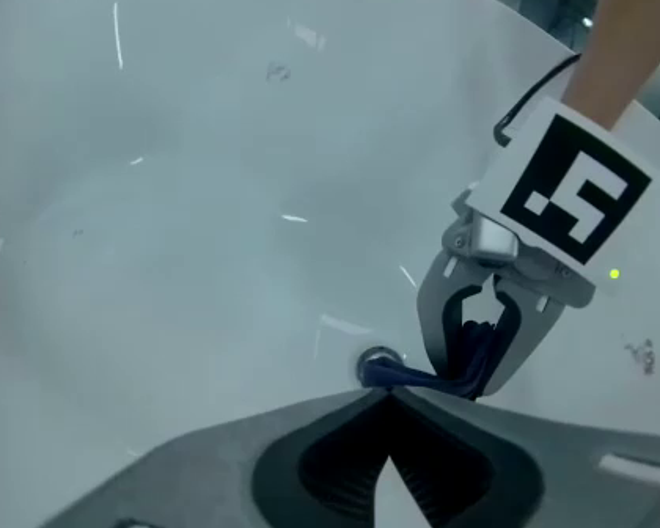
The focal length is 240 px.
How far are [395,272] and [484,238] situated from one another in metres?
0.24

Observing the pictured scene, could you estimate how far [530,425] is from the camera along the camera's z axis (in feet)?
0.16

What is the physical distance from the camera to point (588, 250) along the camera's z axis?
0.219 feet

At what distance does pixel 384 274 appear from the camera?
0.34 metres

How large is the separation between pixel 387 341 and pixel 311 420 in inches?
10.40

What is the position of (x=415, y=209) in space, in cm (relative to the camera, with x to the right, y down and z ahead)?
(12.3, -8.2, 32.8)

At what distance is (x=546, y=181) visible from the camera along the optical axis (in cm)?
7.2

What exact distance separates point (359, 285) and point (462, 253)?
8.61 inches

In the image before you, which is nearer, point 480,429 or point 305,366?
point 480,429

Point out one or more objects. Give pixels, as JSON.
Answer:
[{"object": "cloth", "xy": [431, 381]}]

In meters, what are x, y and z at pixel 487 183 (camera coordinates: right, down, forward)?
(0.071, -0.039, 0.091)

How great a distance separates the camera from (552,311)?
0.10 meters

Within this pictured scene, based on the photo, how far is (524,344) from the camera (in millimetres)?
117

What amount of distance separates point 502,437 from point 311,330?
29.2 cm

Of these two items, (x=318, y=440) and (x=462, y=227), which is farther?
(x=462, y=227)

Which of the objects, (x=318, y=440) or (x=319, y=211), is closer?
(x=318, y=440)

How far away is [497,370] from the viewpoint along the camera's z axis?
13.0 cm

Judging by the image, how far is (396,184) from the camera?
331 mm
